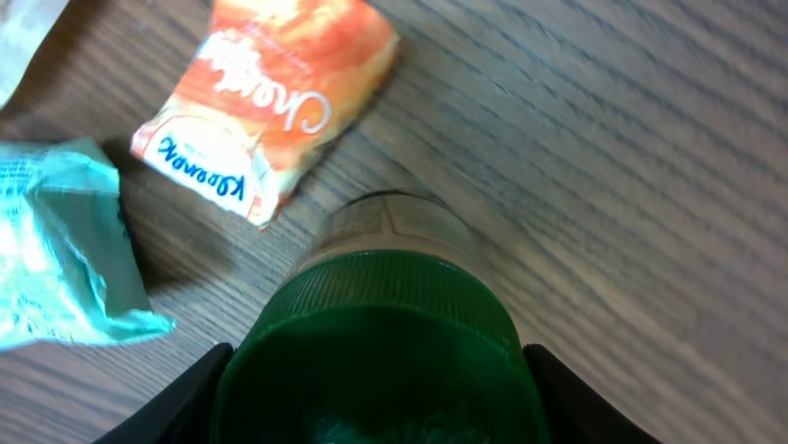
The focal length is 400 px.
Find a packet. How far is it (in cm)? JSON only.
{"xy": [72, 291], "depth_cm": 12.0}
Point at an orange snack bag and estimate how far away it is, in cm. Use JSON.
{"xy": [293, 59], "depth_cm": 10.8}
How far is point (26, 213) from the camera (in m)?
0.113
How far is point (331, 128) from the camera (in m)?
0.118
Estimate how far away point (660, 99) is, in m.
0.135
